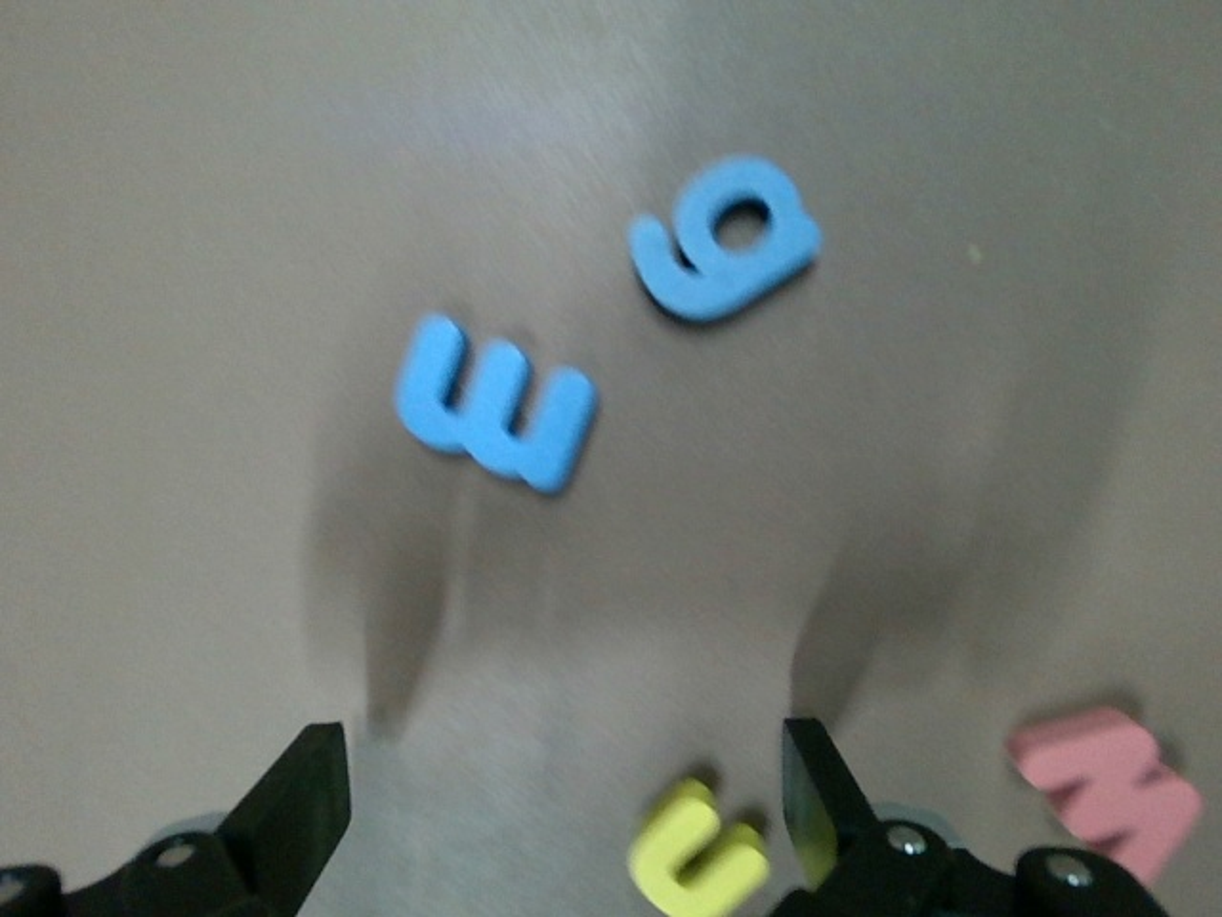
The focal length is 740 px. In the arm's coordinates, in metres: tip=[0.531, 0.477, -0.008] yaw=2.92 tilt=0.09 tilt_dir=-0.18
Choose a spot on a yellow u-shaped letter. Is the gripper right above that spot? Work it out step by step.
Yellow u-shaped letter: at (697, 853)
Spot straight below the gripper: (566, 730)
Error right in the image ≈ 0.029 m
Error up in the image ≈ -0.025 m
Image right, in the arm's axes = (cos(yaw), sin(yaw)) = (cos(2.92), sin(2.92)) = (-0.976, 0.220)
Image up, in the arm's axes = (-sin(yaw), cos(yaw)) = (-0.220, -0.976)
Move = error right × image right + error up × image up = 0.029 × (-0.976, 0.220) + (-0.025) × (-0.220, -0.976) = (-0.023, 0.031) m
New position = tip + move = (0.531, 0.477) + (-0.023, 0.031) = (0.508, 0.508) m
Length of the move = √((-0.023)² + 0.031²) = 0.039 m
Lined up (within 0.02 m)? 0.039 ≥ 0.02, so no
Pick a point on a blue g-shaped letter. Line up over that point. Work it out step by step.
Blue g-shaped letter: at (724, 237)
Spot straight below the gripper: (566, 730)
Error right in the image ≈ 0.034 m
Error up in the image ≈ 0.104 m
Image right, in the arm's axes = (cos(yaw), sin(yaw)) = (cos(2.92), sin(2.92)) = (-0.976, 0.220)
Image up, in the arm's axes = (-sin(yaw), cos(yaw)) = (-0.220, -0.976)
Move = error right × image right + error up × image up = 0.034 × (-0.976, 0.220) + 0.104 × (-0.220, -0.976) = (-0.056, -0.094) m
New position = tip + move = (0.531, 0.477) + (-0.056, -0.094) = (0.475, 0.383) m
Length of the move = √((-0.056)² + (-0.094)²) = 0.109 m
Lined up before moving (within 0.02 m)? 0.109 ≥ 0.02, so no
